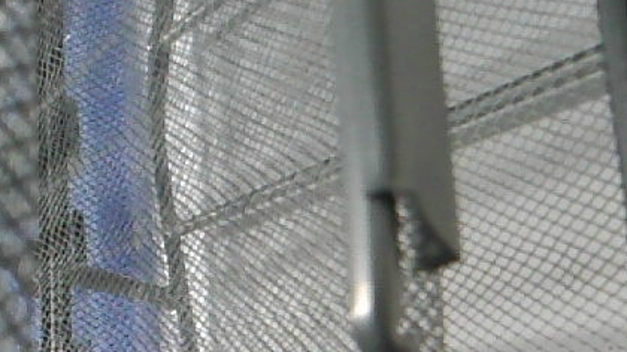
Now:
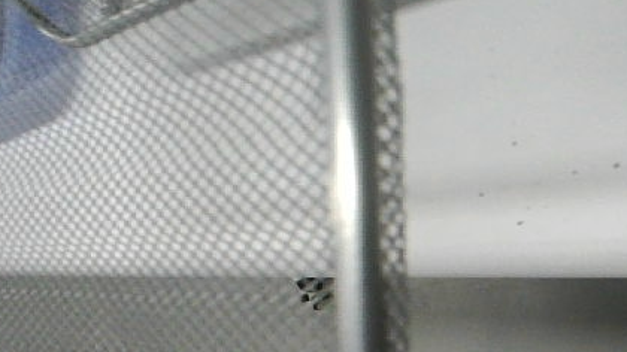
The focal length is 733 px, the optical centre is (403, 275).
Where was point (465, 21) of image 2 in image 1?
out of view
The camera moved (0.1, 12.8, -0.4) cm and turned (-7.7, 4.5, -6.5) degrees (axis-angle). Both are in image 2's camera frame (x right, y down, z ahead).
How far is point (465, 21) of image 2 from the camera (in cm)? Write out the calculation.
Same point in image 1: out of view, so can't triangulate
Depth ≈ 23.2 cm
